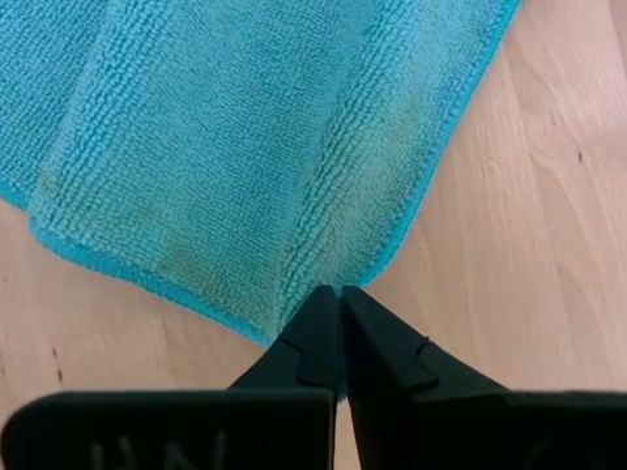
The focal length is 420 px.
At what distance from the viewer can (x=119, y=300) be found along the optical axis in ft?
0.425

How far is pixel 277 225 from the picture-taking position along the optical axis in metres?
0.130

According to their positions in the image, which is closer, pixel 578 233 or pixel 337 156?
pixel 337 156

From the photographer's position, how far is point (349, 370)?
0.286ft

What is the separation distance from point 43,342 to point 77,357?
11mm

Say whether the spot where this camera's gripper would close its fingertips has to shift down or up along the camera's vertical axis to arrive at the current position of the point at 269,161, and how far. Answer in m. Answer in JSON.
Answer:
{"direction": "up", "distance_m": 0.043}

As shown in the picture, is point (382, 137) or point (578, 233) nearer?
point (382, 137)

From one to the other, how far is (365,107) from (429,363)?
8.8 centimetres

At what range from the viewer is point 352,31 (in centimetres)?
13.2

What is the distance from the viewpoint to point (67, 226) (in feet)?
0.380

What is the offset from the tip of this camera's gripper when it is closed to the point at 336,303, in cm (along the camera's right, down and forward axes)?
(-0.1, -0.5, -1.5)

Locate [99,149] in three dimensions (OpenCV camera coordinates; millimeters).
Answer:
(-62, -25, 119)

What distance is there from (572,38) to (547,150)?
0.046m

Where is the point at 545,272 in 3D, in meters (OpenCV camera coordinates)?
(0.082, 0.013, 0.151)

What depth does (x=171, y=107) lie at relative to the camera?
126 mm

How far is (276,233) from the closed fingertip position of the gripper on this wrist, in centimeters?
3.4

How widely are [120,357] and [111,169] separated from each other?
0.058m

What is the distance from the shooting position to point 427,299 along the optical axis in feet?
0.471

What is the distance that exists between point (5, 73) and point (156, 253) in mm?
75

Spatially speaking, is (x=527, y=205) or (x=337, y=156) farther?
(x=527, y=205)

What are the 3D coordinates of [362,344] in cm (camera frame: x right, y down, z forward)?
(0.9, 2.0, 7.7)

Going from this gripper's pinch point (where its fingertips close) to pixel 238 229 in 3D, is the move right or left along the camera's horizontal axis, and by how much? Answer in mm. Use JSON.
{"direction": "left", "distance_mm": 29}

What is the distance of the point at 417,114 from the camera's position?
138 millimetres

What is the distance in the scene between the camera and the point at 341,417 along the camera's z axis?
13.4cm

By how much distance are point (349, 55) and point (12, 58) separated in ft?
0.348
